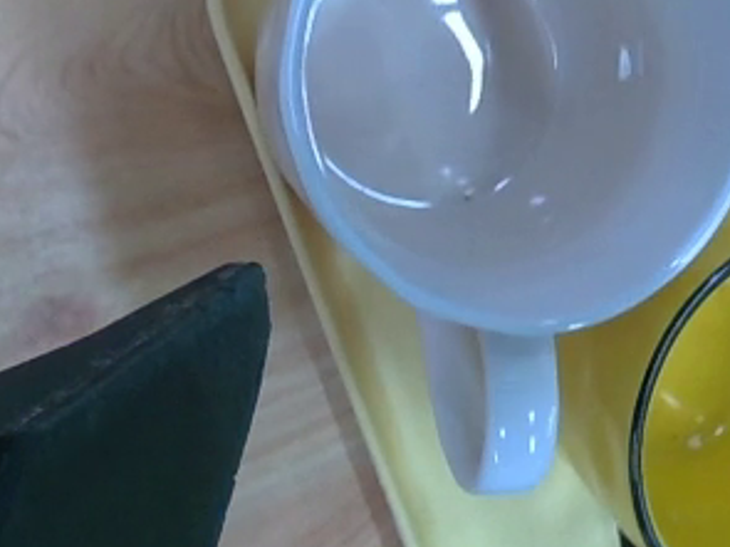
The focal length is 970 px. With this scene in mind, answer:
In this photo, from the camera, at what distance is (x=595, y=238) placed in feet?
0.627

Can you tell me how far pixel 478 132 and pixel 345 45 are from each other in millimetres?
40

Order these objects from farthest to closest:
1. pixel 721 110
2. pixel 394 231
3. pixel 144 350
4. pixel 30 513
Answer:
pixel 394 231 → pixel 721 110 → pixel 144 350 → pixel 30 513

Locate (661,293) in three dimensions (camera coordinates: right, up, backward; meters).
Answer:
(0.059, -0.004, -0.186)

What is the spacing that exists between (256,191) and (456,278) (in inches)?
3.19

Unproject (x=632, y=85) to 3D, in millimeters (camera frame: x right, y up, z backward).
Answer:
(57, 40, -201)

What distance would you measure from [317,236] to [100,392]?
14.8 cm

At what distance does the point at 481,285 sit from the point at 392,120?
0.240 feet

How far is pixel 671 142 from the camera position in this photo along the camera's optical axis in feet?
0.609

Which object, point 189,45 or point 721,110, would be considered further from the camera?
point 189,45

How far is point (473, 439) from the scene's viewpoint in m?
0.195

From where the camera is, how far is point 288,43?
0.493 feet

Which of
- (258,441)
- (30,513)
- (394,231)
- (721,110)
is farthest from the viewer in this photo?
(258,441)

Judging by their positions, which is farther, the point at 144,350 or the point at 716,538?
the point at 716,538

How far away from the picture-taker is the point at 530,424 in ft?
0.601

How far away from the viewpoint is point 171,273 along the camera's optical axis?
248mm

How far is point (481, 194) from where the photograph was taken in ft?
0.801

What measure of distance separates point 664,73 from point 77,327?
150mm

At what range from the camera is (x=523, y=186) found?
0.777 ft

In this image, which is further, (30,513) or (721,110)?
(721,110)

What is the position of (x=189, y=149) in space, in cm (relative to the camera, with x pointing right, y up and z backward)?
(-4.1, 3.0, -24.2)

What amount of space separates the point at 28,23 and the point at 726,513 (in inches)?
7.82

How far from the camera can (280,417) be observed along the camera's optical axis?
0.260 m
